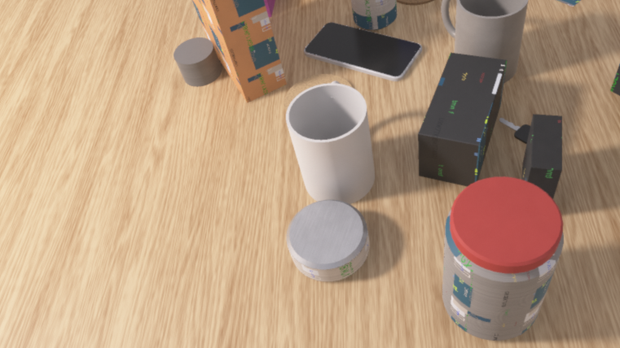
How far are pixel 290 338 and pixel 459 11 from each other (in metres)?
0.418

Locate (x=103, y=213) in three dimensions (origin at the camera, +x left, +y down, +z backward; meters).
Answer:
(0.255, 0.049, -0.681)

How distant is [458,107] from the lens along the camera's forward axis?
1.936 ft

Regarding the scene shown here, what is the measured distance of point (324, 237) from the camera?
22.19 inches

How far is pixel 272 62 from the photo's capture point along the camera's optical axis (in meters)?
0.731

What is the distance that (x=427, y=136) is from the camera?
57.5 centimetres

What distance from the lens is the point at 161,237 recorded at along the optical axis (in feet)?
2.108

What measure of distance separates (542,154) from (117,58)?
2.132ft

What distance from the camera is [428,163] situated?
0.609 meters

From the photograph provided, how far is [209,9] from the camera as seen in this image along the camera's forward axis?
66.8 cm

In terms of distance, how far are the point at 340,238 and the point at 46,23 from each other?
2.375ft

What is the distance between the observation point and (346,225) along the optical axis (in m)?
0.568

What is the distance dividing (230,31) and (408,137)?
0.825 feet

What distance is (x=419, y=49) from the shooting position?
75.6cm

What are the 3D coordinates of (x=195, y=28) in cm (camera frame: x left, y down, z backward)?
(18.2, -23.3, -88.8)

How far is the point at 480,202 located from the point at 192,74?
48.7 centimetres

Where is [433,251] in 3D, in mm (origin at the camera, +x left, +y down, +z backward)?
(-128, 81, -572)
